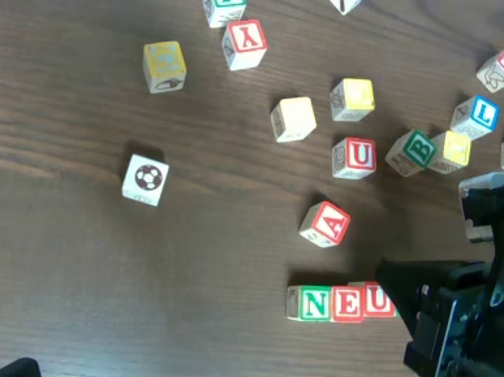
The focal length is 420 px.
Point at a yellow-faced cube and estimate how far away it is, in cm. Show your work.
Pixel: (164, 65)
Endpoints: (161, 44), (168, 91)
Apparent span = √((168 − 161)² + (91 − 44)²) = 48 px
True span ≈ 3.9 cm
Depth = focal length × true span / apparent span = 420 × 3.9 / 48 = 34.1 cm
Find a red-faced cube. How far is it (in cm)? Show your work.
Pixel: (353, 154)
Endpoints: (334, 158), (375, 158)
Apparent span = 375 − 334 = 41 px
True span ≈ 3.8 cm
Depth = focal length × true span / apparent span = 420 × 3.8 / 41 = 38.9 cm
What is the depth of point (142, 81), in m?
0.381
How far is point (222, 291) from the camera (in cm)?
37.1
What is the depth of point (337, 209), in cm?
37.5
